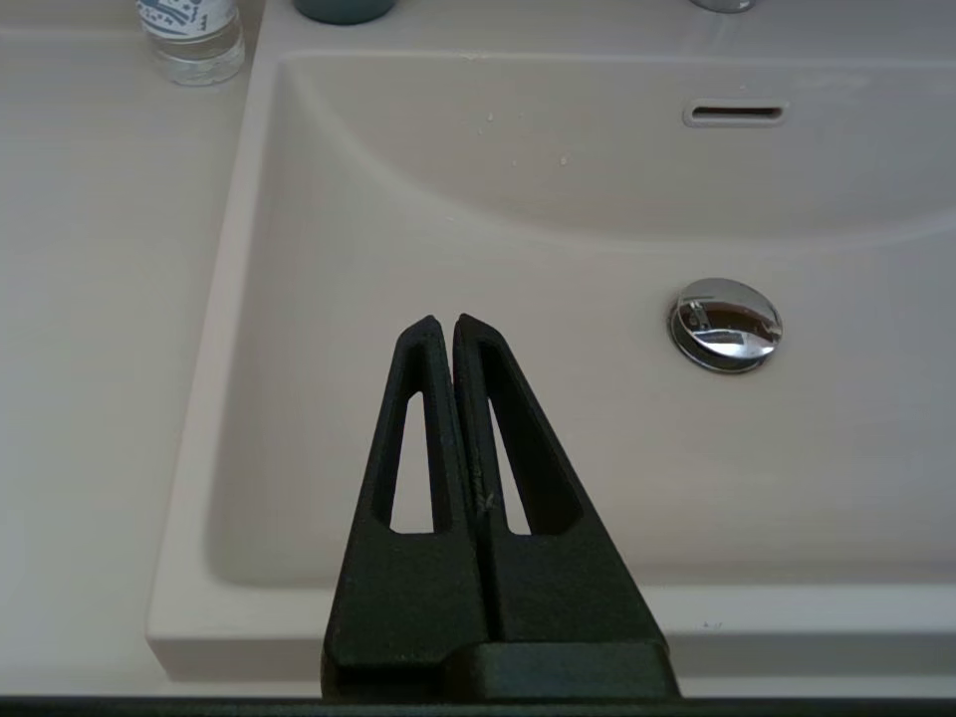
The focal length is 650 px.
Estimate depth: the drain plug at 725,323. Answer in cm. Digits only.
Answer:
42.4
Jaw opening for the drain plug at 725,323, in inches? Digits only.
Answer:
2.7
